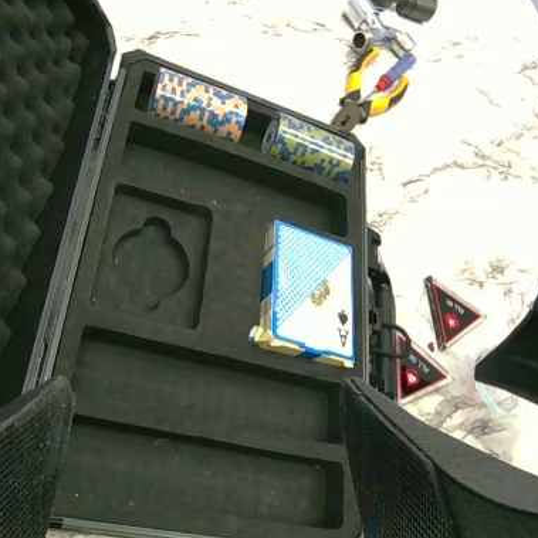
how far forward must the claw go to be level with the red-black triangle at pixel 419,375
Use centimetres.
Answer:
18.0
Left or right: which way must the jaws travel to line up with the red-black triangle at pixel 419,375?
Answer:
right
